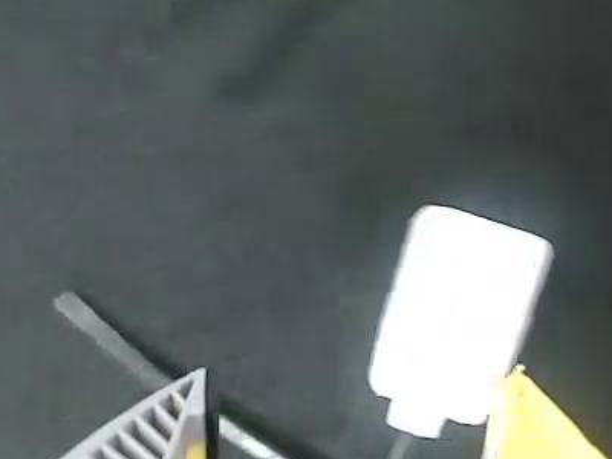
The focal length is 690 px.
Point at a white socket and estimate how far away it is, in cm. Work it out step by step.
Location: (458, 309)
Endpoints: (416, 434), (487, 220)
Size in the image = √((487 - 416)² + (434 - 220)²) = 225 px
Physical size ≈ 5.9 cm
Depth = focal length × physical size / size in the image = 690 × 5.9 / 225 = 18.1 cm
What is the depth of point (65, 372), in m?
0.201
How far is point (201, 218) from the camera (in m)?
0.196
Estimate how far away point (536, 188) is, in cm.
18.6
